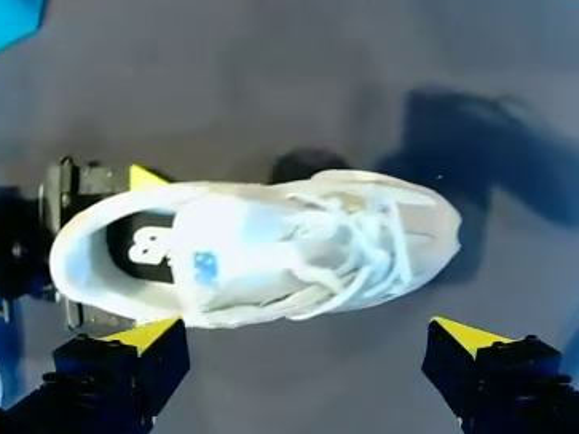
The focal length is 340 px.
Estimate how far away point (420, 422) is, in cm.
29.9
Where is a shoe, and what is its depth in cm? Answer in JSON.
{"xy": [340, 240], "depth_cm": 19.5}
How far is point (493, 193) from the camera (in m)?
0.299
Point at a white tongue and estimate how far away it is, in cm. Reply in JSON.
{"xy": [233, 248], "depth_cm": 18.0}
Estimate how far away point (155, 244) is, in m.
0.228
